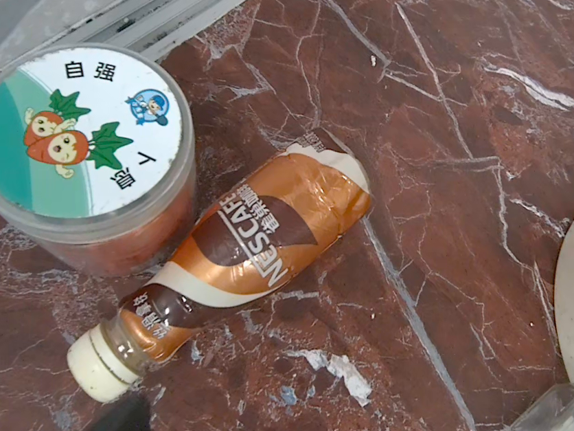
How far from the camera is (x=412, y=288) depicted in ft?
0.998

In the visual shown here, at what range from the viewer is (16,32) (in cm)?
34.7

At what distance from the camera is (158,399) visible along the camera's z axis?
0.271m

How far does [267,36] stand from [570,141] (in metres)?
0.266

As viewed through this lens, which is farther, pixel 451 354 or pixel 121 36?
pixel 121 36

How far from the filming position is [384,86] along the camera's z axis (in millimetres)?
344

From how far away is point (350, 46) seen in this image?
350 millimetres

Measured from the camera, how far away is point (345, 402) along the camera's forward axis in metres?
0.281

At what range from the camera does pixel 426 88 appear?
1.146 ft

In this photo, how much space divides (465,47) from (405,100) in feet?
0.276

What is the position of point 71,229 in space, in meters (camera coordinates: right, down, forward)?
(-0.081, 0.003, 0.204)

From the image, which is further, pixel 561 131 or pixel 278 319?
pixel 561 131

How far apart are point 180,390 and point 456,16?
338 millimetres

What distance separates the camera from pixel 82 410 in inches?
10.52

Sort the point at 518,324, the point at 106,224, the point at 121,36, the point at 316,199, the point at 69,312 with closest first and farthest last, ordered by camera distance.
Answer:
the point at 106,224 < the point at 316,199 < the point at 69,312 < the point at 518,324 < the point at 121,36

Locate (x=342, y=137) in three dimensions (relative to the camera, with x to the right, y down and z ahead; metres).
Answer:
(0.042, -0.053, 0.327)

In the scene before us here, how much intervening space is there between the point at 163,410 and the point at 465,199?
22.6 centimetres

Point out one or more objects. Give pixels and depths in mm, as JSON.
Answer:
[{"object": "brown coffee bottle", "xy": [236, 249], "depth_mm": 241}, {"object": "illustrated lid", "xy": [79, 150], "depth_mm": 211}]
